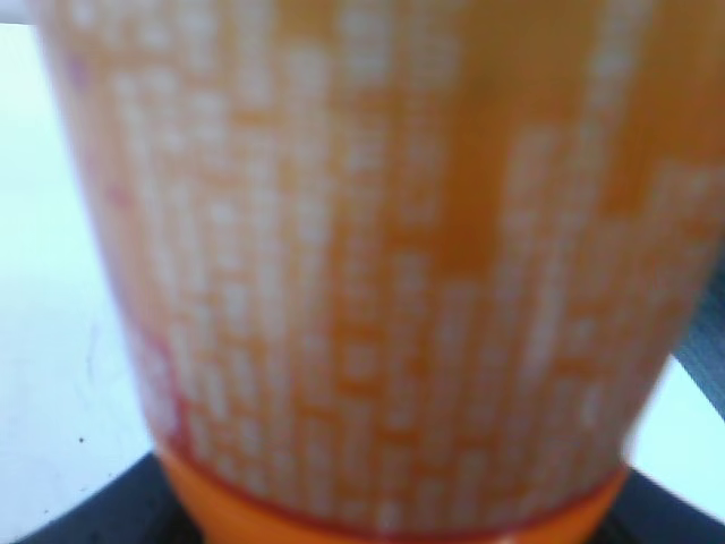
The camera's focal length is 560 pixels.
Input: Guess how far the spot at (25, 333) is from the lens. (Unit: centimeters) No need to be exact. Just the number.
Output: 19
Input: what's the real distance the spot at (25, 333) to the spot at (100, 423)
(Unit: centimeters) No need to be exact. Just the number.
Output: 5
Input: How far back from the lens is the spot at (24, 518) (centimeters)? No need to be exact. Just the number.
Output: 14
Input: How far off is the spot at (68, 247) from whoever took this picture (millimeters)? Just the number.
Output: 225
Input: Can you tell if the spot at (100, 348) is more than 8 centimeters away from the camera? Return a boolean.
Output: True
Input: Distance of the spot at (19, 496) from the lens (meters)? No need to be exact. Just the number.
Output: 0.15
